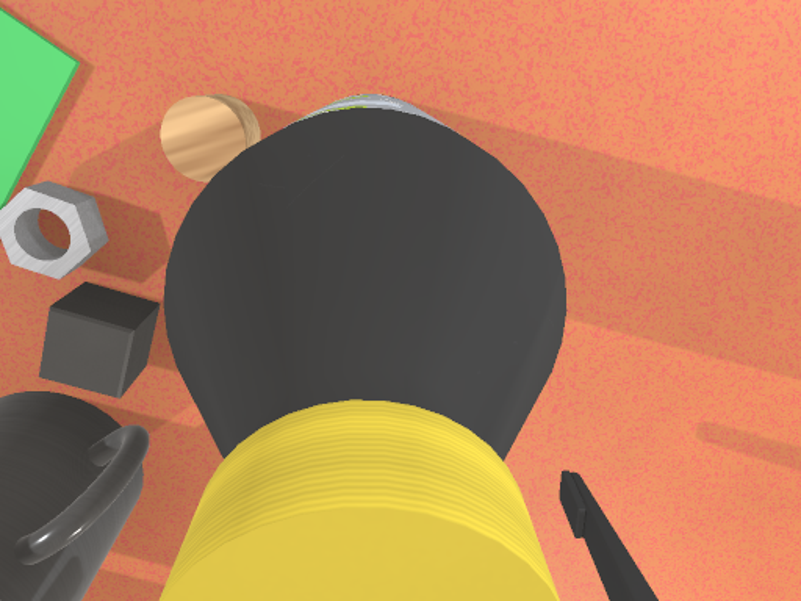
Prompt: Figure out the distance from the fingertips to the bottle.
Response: The distance from the fingertips to the bottle is 11.4 cm.

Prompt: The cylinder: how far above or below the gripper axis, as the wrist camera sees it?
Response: In the end effector frame, the vertical misalignment between the approach axis and the cylinder is 8.8 cm up.

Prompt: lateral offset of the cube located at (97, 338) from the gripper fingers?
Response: The TCP must translate sideways to align with the cube located at (97, 338), by 12.6 cm left.

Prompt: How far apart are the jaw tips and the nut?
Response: Measured at the fingertips, my distance to the nut is 19.0 cm.

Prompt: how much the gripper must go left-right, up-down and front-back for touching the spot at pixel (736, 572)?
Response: From the current fingertip position, the spot at pixel (736, 572) is reached by moving 17.9 cm right, 15.1 cm down and 11.3 cm forward.

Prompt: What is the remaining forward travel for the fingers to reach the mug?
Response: Counting only the direction the gripper points, the mug is ahead of the jaw tips by 5.6 cm.

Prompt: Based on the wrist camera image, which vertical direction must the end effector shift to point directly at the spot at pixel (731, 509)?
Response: Per the wrist feed, pointing the jaws at the spot at pixel (731, 509) needs a move down.

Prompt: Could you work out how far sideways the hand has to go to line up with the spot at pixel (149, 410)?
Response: Seen from the wrist camera, the spot at pixel (149, 410) is offset from the fingertips by 12.6 cm left.

